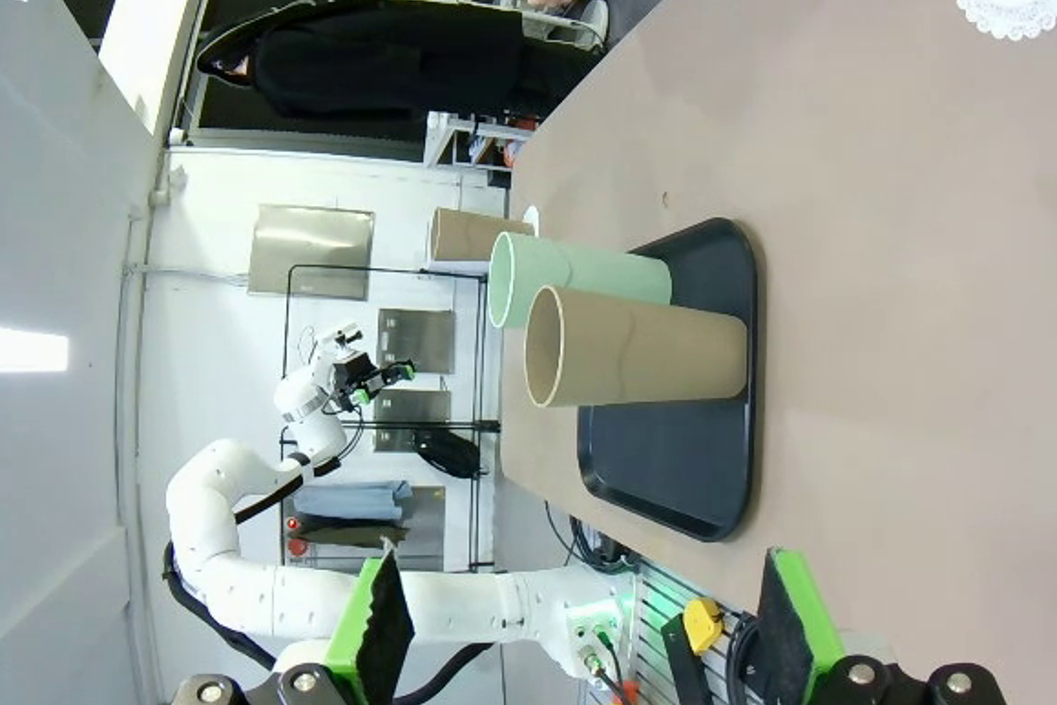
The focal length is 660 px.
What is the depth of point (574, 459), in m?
0.84
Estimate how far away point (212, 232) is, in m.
3.78
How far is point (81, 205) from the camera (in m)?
2.58
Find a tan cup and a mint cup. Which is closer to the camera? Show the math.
Tan cup: at (596, 347), depth ~ 43.2 cm
Mint cup: at (526, 265), depth ~ 54.5 cm
Compare the depths: 43.2 < 54.5
Closer to the camera: tan cup
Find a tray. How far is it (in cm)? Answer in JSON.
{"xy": [672, 462], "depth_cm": 60.2}
